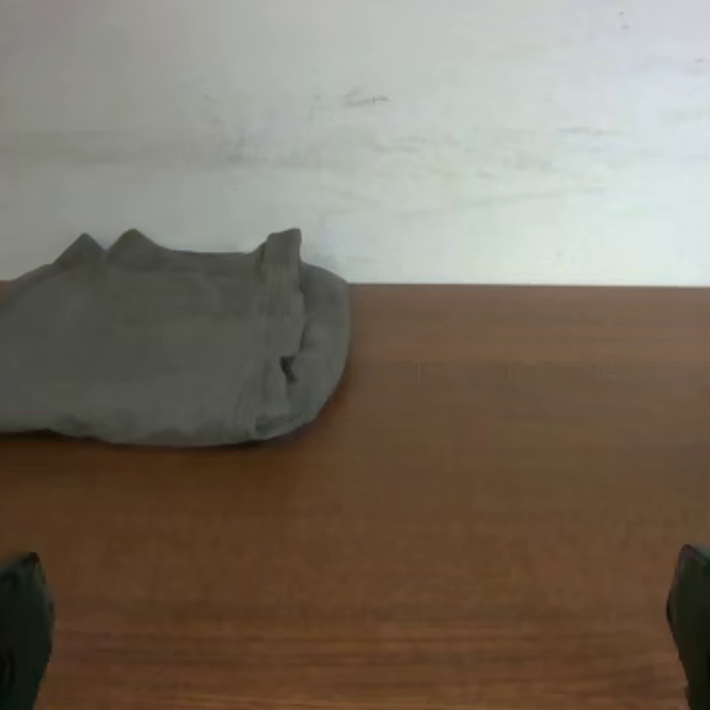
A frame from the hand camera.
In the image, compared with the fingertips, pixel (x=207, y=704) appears lower.
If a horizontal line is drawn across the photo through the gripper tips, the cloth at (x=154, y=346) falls above it.
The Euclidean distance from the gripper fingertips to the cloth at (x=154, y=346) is 40.6 centimetres.
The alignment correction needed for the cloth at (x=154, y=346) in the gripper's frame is 15.5 centimetres to the left and 12.8 centimetres down.
